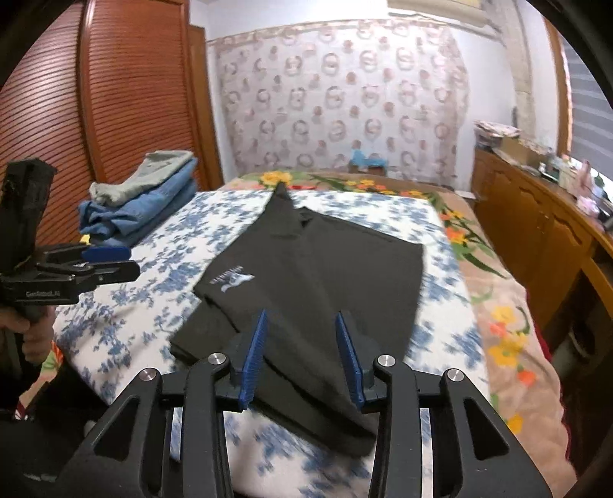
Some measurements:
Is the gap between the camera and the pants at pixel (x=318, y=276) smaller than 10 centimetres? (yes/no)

no

